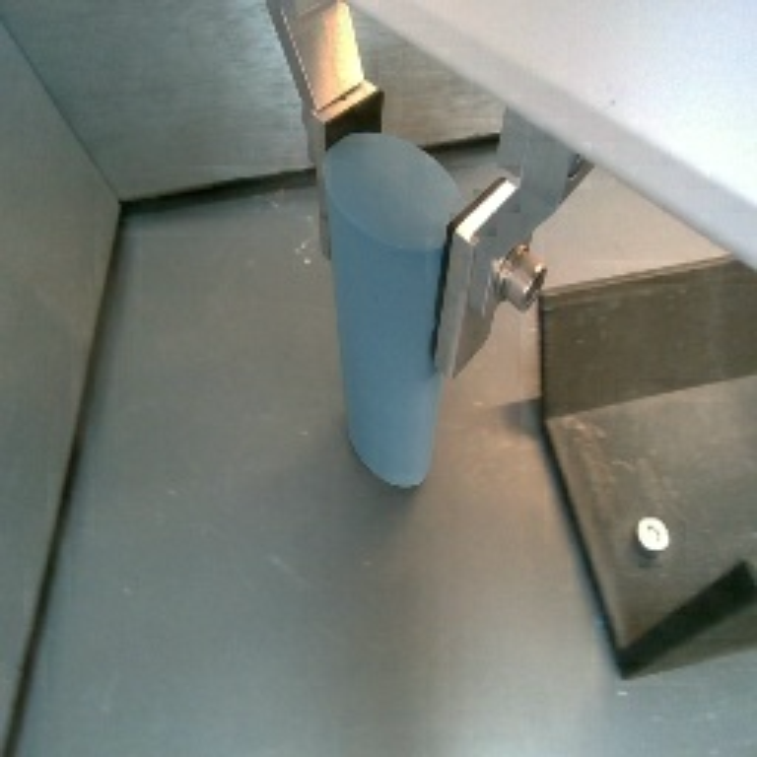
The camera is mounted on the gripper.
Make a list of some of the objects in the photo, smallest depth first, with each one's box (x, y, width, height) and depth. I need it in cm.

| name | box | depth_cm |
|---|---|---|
| silver bolt | [636, 517, 35, 39] | 16.6 |
| black metal bracket | [541, 260, 216, 414] | 19.7 |

